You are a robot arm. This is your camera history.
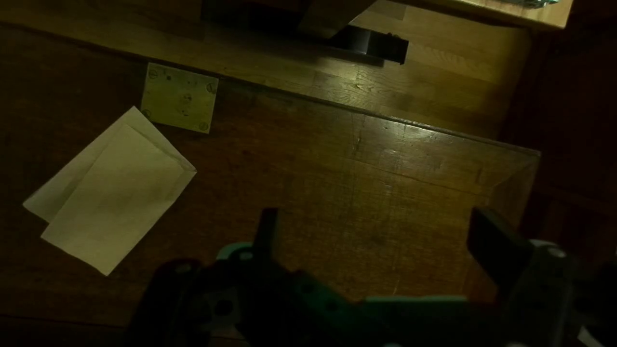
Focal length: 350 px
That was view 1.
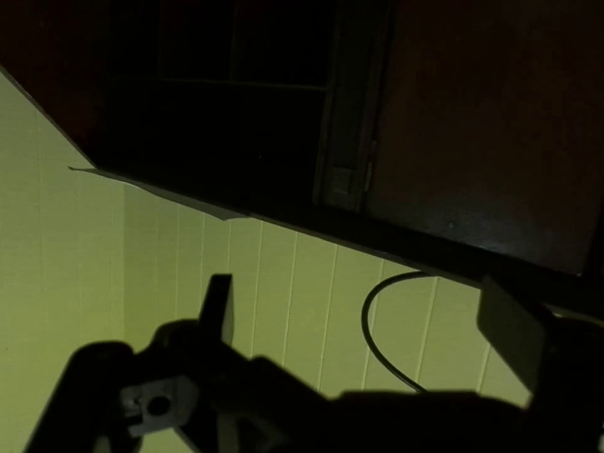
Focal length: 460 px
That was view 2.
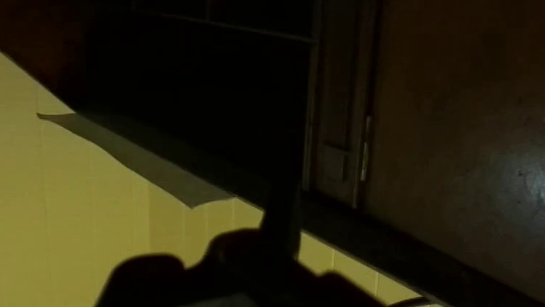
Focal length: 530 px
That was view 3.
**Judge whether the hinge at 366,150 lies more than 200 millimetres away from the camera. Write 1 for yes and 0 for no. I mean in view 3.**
1

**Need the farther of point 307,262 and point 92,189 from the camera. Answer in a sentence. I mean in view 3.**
The more distant is point 92,189.

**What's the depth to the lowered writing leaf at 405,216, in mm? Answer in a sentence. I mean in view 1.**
I'd say 494 millimetres.

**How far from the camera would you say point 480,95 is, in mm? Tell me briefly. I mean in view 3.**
226 millimetres or so.

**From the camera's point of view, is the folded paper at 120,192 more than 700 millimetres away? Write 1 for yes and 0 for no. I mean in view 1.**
0

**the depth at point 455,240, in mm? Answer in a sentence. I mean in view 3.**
The camera is 253 millimetres from point 455,240.

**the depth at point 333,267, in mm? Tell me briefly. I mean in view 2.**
Estimated at 753 millimetres.

